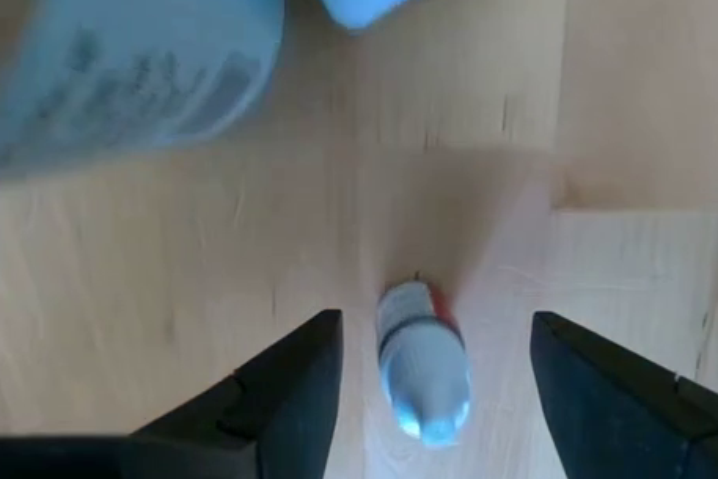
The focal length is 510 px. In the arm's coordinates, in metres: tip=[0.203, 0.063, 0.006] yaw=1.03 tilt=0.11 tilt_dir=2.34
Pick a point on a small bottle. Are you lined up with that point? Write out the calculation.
Small bottle: pixel (421, 361)
Spot straight below the gripper: (444, 333)
Gap right in the image ≈ -0.006 m
Gap up in the image ≈ -0.001 m
Image right, in the arm's axes = (cos(yaw), sin(yaw)) = (cos(1.03), sin(1.03)) = (0.515, 0.857)
Image up, in the arm's axes = (-sin(yaw), cos(yaw)) = (-0.857, 0.515)
Move = gap right × image right + gap up × image up = -0.006 × (0.515, 0.857) + (-0.001) × (-0.857, 0.515) = (-0.002, -0.006) m
Target = tip + move = (0.203, 0.063) + (-0.002, -0.006) = (0.201, 0.057) m
Length of the move = √((-0.002)² + (-0.006)²) = 0.006 m
Lined up (within 0.02 m)? 0.006 < 0.02, so yes
